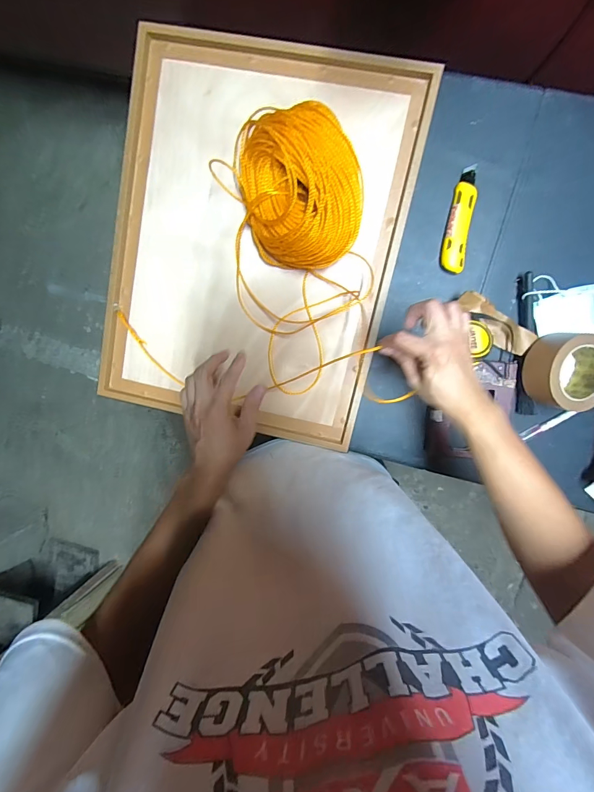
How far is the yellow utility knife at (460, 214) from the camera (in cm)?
55.6
